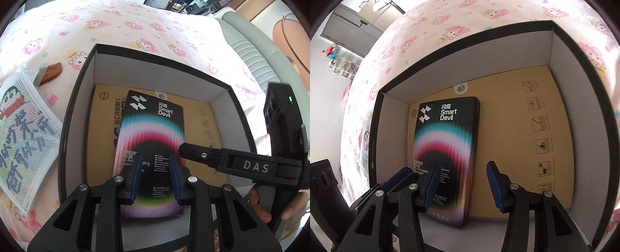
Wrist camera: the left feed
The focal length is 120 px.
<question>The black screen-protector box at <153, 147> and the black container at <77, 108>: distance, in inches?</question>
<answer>Close to 4.2 inches.</answer>
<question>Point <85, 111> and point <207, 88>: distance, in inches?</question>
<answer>Close to 9.6 inches.</answer>
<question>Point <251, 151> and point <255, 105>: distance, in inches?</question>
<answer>Close to 12.9 inches.</answer>
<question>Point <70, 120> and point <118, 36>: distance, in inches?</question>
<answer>Close to 13.2 inches.</answer>
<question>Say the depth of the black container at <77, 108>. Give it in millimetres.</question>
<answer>Estimated at 104 millimetres.</answer>
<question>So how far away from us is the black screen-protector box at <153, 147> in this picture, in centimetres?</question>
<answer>The camera is 16.1 centimetres from the black screen-protector box at <153, 147>.</answer>
